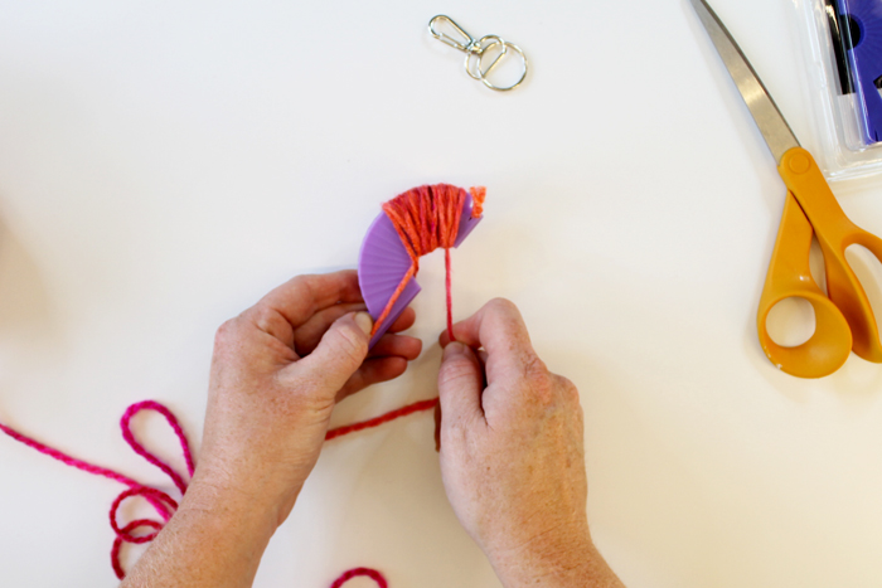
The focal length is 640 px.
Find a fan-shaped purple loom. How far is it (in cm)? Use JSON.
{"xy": [395, 266], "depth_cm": 27.5}
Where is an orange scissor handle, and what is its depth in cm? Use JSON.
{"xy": [805, 288], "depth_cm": 30.8}
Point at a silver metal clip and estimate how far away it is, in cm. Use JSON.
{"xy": [478, 50], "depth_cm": 31.3}
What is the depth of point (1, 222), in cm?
30.7
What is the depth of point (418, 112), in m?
0.312
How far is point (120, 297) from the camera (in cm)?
30.7
